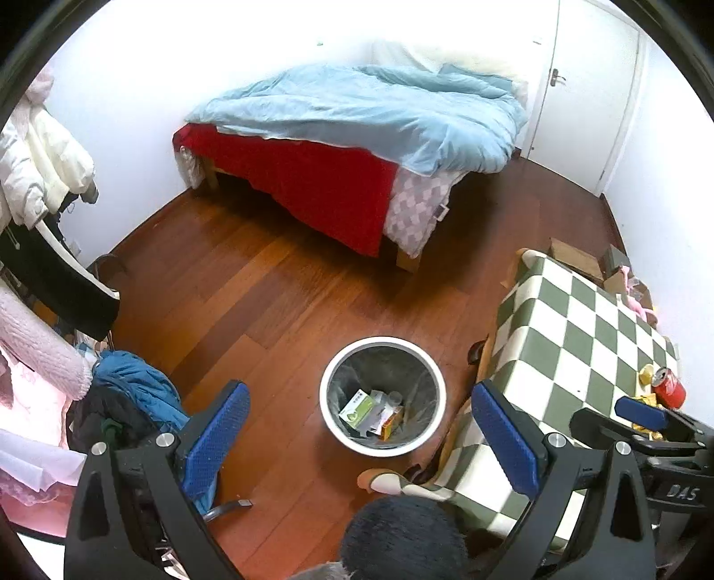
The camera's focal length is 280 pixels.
1. Give me the depth of the green-white checkered table at (x=567, y=330).
15.8 inches.
2. which is deeper the point at (x=465, y=238) or the bed at (x=357, y=134)
The point at (x=465, y=238).
3. How far is the green-white checkered table at (x=567, y=330) to the blue jacket at (x=134, y=388)?
39.8 inches.
4. Could you estimate how far the white round trash bin at (x=328, y=420) is from the camera?
18.5 inches.
5. how far away is the blue jacket at (x=134, y=388) from the camera in this shot
20.5 inches.
6. How far would I have to move to get from the bed at (x=357, y=134) to the white round trash bin at (x=328, y=420) in a straight line?
28.8 inches.
7. Could you estimate how far the green-white carton at (x=357, y=408) is from the camera?
23.9 inches.
